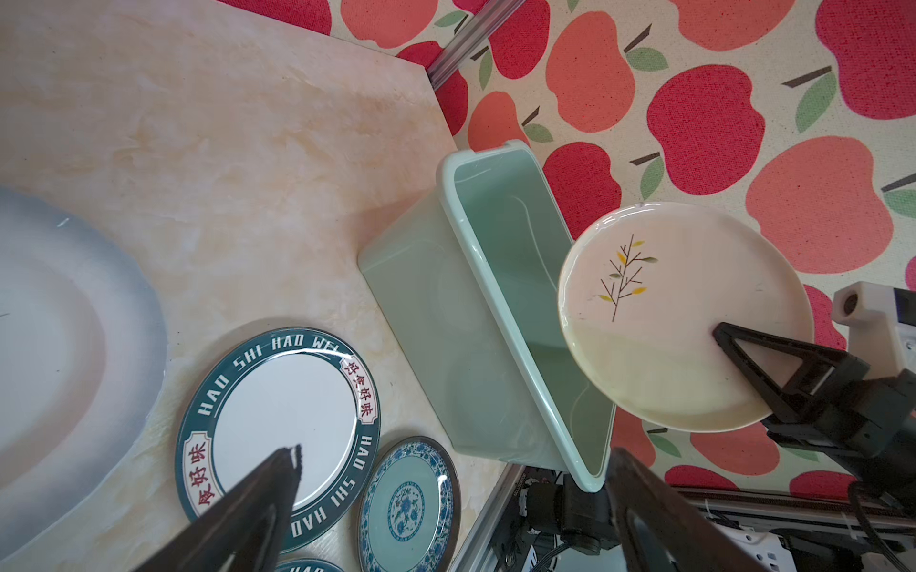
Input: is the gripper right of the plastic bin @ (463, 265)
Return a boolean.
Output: false
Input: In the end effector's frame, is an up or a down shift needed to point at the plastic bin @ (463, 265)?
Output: down
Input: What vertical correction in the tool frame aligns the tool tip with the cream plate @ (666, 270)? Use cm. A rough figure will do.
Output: down by 5 centimetres
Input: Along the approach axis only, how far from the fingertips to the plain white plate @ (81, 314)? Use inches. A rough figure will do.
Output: 5 inches
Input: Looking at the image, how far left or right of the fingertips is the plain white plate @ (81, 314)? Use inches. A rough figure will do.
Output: left by 10 inches
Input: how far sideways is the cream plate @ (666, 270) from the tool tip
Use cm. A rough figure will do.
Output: right by 22 centimetres
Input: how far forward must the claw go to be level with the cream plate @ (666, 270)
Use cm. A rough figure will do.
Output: 23 centimetres
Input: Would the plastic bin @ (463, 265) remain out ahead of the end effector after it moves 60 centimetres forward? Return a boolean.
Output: false
